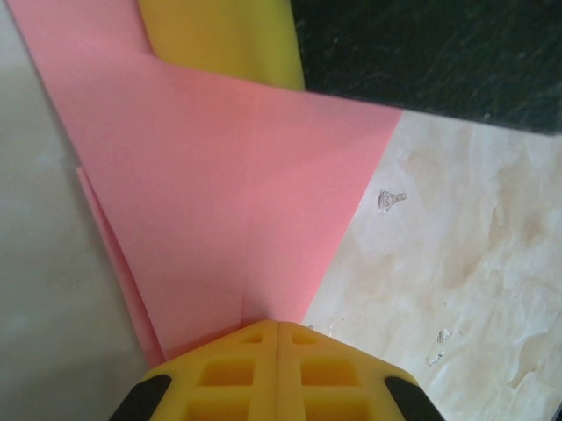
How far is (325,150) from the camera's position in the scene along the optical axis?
0.10m

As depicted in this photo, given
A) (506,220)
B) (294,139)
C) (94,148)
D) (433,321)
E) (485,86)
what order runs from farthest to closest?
(506,220), (433,321), (294,139), (94,148), (485,86)

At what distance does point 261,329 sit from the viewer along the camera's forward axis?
0.276ft

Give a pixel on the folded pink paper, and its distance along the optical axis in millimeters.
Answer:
(238, 202), 85 millimeters

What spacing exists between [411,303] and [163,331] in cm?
9.2

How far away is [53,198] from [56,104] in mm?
17

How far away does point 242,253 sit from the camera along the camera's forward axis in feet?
0.29

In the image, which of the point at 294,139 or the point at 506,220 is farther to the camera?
the point at 506,220

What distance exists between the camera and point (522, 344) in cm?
19.2

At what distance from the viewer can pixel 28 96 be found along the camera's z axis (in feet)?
0.20

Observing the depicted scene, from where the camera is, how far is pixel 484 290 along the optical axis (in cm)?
15.9

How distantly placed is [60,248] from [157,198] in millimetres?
21

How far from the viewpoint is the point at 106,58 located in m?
0.07

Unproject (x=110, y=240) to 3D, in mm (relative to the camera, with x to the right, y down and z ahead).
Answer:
(-34, 6, 70)

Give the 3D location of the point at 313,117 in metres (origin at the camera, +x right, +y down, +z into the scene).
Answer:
(0.010, -0.026, 0.094)

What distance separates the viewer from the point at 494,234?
0.520ft

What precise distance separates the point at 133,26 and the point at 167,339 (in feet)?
0.22

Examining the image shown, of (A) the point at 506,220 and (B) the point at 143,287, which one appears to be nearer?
(B) the point at 143,287
